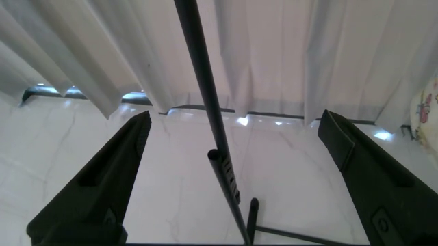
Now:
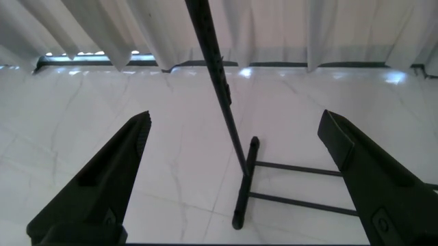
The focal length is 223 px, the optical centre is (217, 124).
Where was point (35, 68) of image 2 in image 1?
[21, 101]
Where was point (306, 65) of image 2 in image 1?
[302, 117]
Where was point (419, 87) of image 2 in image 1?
[406, 148]
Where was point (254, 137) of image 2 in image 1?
[254, 199]
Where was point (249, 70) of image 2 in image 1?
[246, 118]
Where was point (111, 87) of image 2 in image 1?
[105, 128]
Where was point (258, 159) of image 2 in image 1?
[258, 223]
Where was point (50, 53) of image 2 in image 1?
[42, 84]
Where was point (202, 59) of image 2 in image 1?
[199, 101]
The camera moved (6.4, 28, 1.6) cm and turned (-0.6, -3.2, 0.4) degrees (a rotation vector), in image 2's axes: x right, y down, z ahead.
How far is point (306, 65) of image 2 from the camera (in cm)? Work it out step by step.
Match in image 1: (302, 117)
Lens distortion: small
With the camera's turn undone = (302, 117) rotated by (0.6, 3.2, -0.4) degrees = (317, 114)
Parallax in y = 114 − 65 = 49 px
Pixels from centre = 114 − 124 = -10 px
Depth = (focal length × move down − pixels from centre × move ahead) ÷ parallax = (223 × 28 − (-10) × 1.6) ÷ 49 = (6244 − (-16)) ÷ 49 = 6260 ÷ 49 = 127.8 cm
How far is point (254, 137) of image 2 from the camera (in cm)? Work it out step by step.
Match in image 1: (254, 199)
Lens distortion: small
With the camera's turn undone = (254, 199) rotated by (0.6, 3.2, -0.4) degrees = (267, 197)
Parallax in y = 197 − 137 = 60 px
Pixels from centre = 197 − 124 = 73 px
Depth = (focal length × move down − pixels from centre × move ahead) ÷ parallax = (223 × 28 − 73 × 1.6) ÷ 60 = (6244 − 116.8) ÷ 60 = 6127.2 ÷ 60 = 102.1 cm
